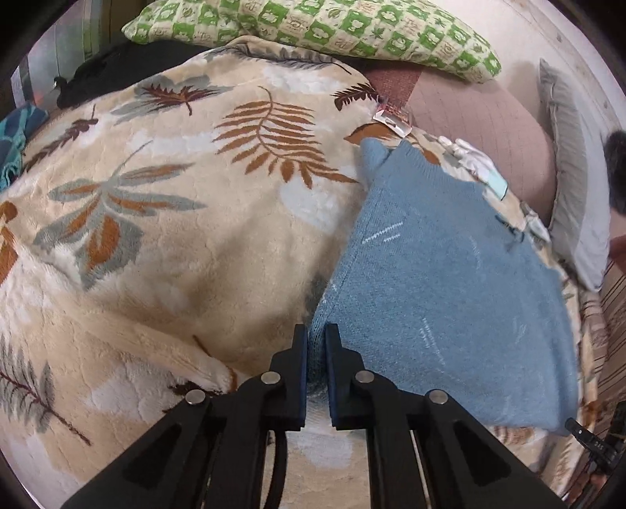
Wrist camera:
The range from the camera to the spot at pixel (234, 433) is 52 mm.
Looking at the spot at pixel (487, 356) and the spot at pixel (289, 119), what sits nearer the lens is the spot at pixel (487, 356).
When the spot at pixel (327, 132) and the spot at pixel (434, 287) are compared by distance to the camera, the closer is the spot at pixel (434, 287).
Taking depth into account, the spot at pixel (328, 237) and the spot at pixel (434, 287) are 90 mm apart.
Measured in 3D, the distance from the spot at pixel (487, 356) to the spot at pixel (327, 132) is 283 mm.
